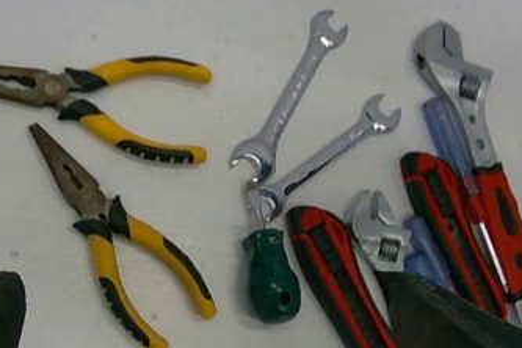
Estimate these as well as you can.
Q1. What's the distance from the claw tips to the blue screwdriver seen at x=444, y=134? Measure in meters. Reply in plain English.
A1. roughly 0.374 meters

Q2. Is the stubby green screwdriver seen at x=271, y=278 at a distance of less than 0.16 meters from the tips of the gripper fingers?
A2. no

